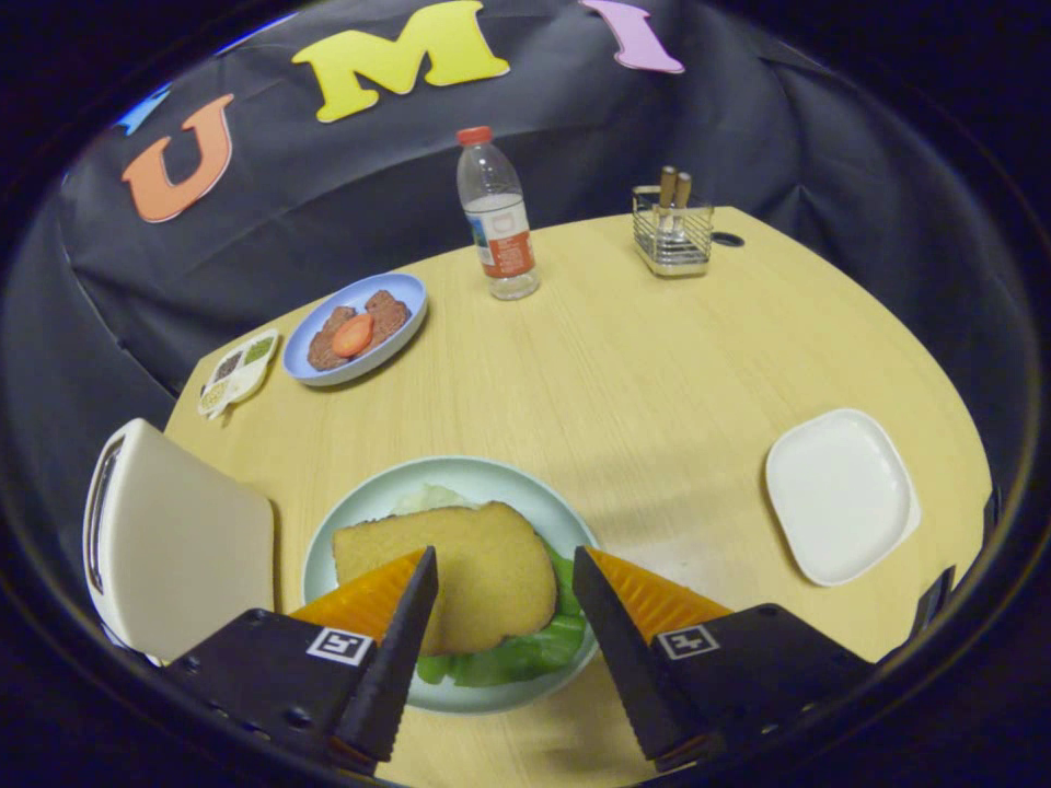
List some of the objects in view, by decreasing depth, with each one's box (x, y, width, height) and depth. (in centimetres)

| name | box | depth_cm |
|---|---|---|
| blue oval plate | [281, 273, 147, 113] | 44.0 |
| white divided sauce dish | [197, 328, 82, 91] | 42.2 |
| brown meat patty | [361, 290, 50, 65] | 40.6 |
| brown meat patty | [308, 306, 48, 65] | 38.6 |
| orange tomato slice | [332, 312, 41, 46] | 38.1 |
| metal wire basket | [632, 185, 81, 91] | 33.1 |
| clear plastic bottle | [457, 126, 83, 174] | 28.2 |
| light green plate | [302, 456, 297, 259] | 22.2 |
| bread slice | [332, 502, 224, 154] | 15.2 |

